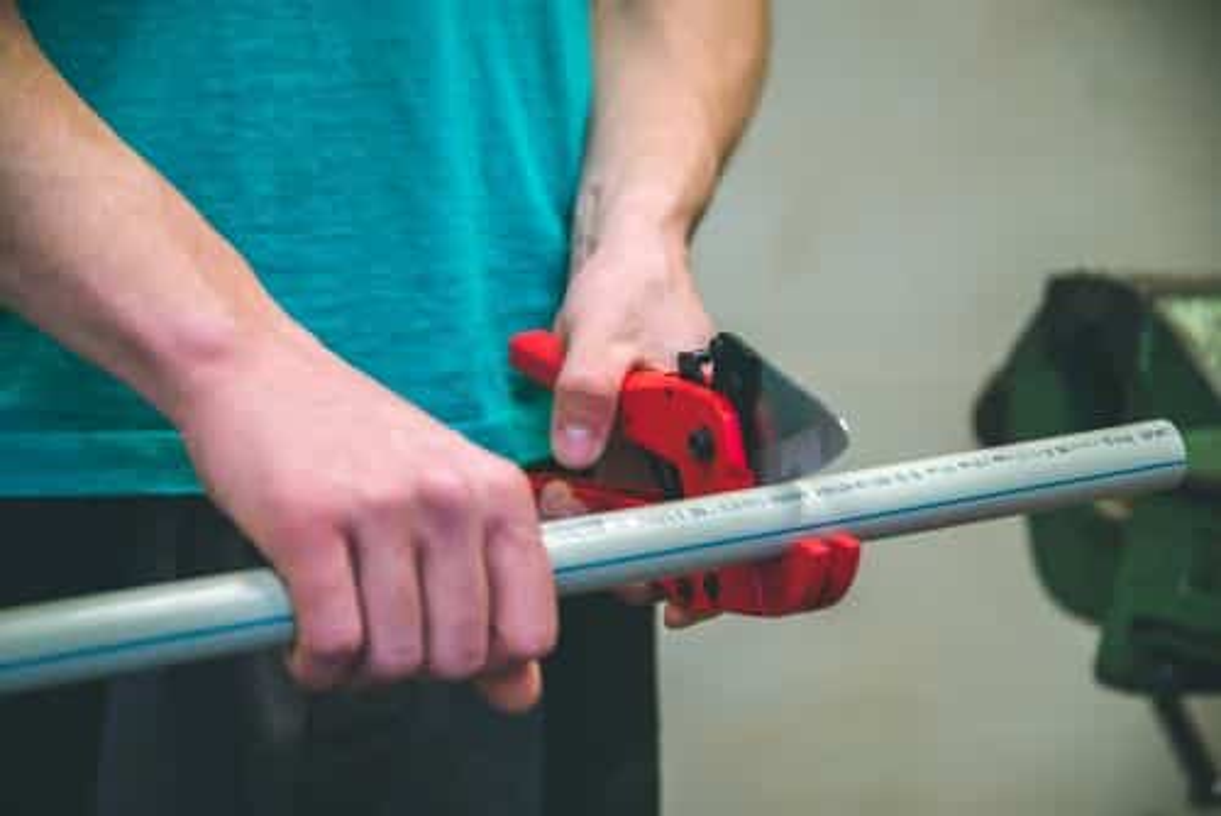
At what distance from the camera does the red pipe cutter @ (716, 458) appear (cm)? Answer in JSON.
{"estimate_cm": 95.6}
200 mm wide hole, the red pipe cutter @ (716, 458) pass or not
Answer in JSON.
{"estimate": true}
